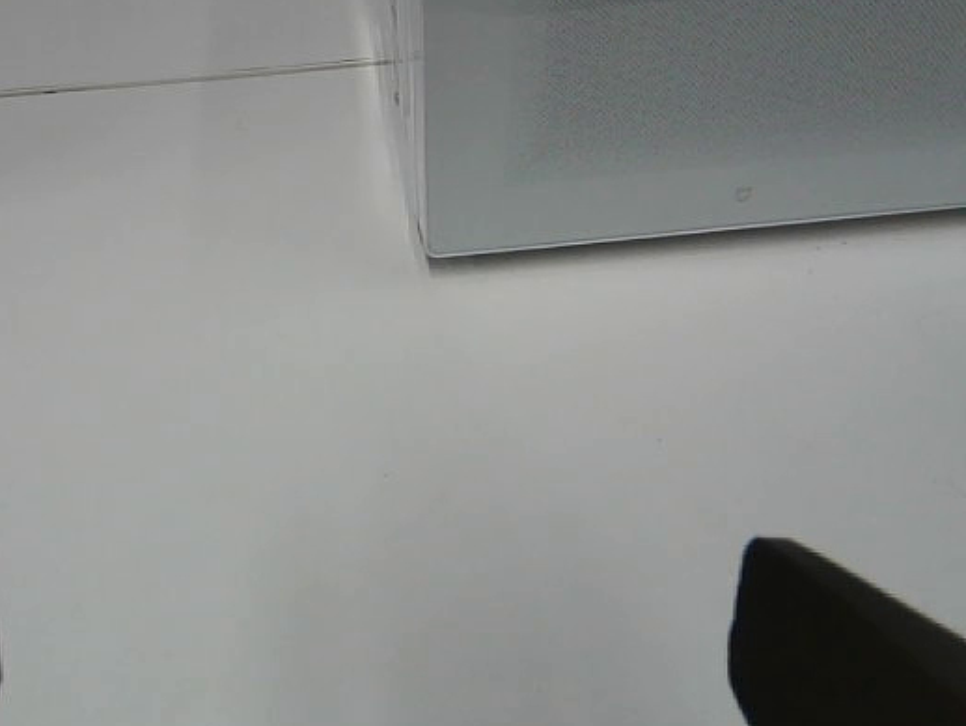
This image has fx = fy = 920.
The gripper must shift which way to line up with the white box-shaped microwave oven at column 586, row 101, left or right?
Right.
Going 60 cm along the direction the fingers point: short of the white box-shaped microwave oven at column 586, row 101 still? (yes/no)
No.
